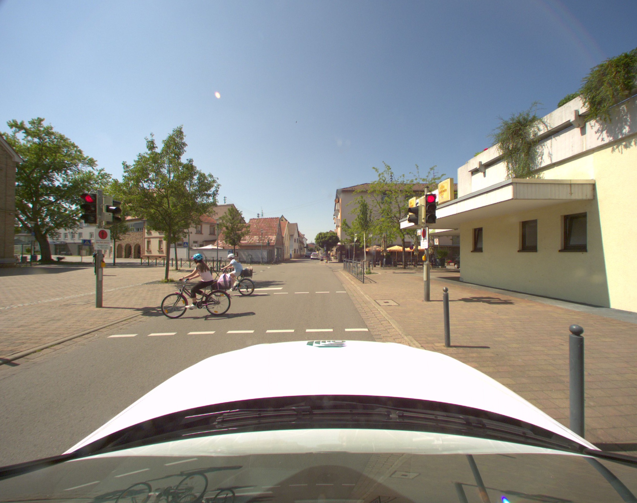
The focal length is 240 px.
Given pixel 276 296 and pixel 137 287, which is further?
pixel 137 287

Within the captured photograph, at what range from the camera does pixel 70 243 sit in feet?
210

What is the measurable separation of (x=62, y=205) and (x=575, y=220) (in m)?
49.3

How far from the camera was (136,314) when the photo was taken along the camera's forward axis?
19.6 ft

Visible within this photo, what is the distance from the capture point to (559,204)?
6.74 metres

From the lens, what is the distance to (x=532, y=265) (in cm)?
743

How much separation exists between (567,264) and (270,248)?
3526 centimetres

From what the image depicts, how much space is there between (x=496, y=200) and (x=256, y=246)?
36.1 m

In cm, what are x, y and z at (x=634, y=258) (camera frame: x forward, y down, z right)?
(518, 18, 677)

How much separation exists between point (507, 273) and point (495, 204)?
10.1 ft

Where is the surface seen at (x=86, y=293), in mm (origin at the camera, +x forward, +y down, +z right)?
(9014, 1612, -8931)

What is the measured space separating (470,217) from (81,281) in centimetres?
1890

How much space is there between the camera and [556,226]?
6816 millimetres

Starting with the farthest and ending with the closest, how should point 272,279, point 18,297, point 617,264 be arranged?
point 272,279
point 18,297
point 617,264

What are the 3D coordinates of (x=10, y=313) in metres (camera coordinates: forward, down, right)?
(5.94, 1.56, -7.79)

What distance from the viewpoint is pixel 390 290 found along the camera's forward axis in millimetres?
8638

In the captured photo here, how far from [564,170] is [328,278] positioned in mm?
10433

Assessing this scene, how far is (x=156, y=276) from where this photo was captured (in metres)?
16.0

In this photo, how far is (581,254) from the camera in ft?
20.3

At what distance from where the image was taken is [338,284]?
10.8 meters

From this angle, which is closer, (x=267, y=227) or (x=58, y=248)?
(x=267, y=227)

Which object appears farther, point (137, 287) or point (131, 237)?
point (131, 237)

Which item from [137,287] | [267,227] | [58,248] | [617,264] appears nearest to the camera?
[617,264]
